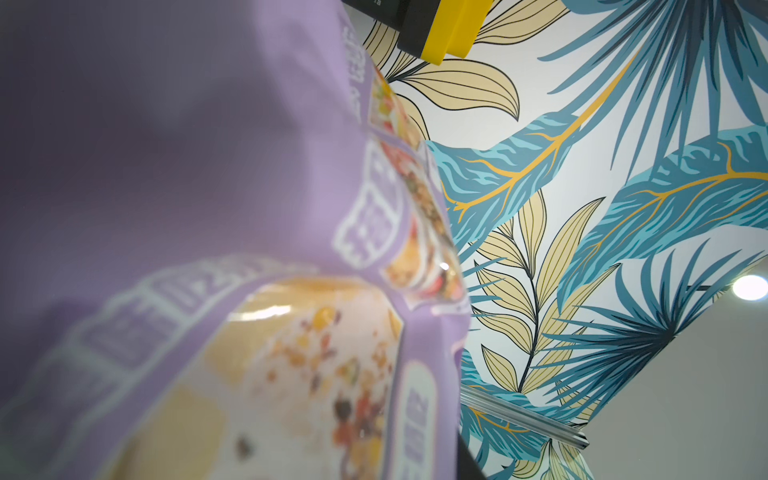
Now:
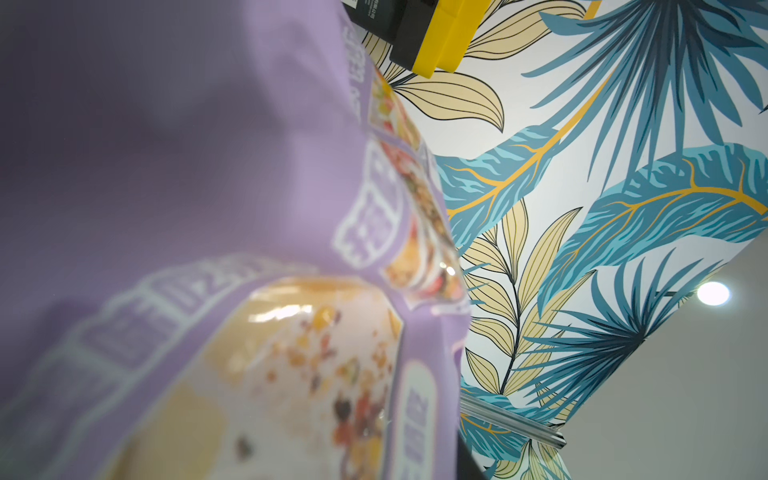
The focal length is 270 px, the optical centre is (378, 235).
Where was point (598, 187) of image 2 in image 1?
[623, 175]
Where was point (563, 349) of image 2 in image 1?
[585, 346]
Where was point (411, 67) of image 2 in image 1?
[420, 55]
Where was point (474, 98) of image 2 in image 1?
[486, 86]
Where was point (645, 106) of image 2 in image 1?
[675, 86]
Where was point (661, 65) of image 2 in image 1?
[693, 40]
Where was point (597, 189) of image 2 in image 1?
[622, 177]
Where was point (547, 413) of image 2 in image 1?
[569, 412]
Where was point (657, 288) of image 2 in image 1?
[688, 282]
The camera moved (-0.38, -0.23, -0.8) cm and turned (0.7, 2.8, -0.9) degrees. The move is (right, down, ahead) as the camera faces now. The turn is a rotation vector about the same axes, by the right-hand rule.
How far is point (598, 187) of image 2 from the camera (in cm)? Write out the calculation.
In image 1: (623, 175)
Lens distortion: small
With the camera's turn undone = (623, 175) rotated by (-0.7, -2.8, 0.9) degrees = (600, 184)
Disparity in y = 184 − 187 = -3 px, too small to triangulate
Depth ≈ 55.5 cm
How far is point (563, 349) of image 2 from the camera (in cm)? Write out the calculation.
In image 1: (585, 346)
Lens distortion: small, but non-square pixels can throw off triangulation
Depth ≈ 73.2 cm
